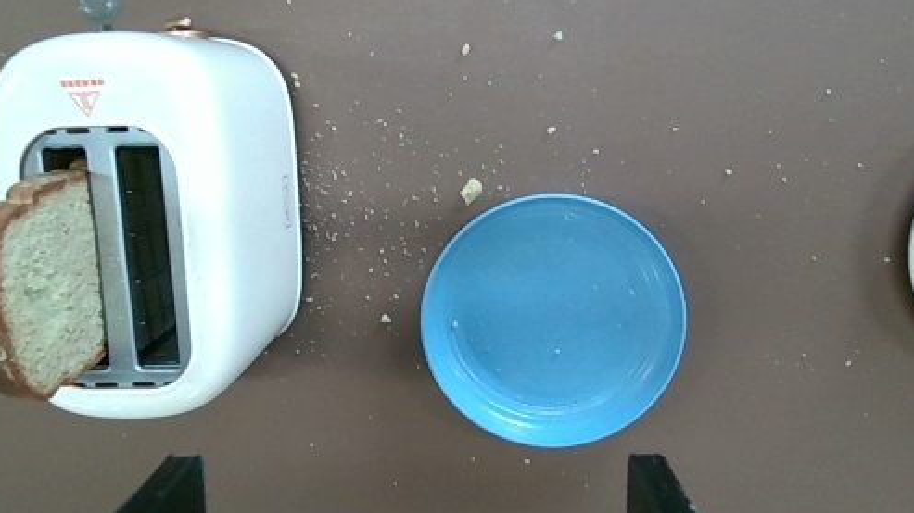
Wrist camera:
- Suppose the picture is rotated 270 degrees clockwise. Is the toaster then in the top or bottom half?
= bottom
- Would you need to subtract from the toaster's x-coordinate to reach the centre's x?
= no
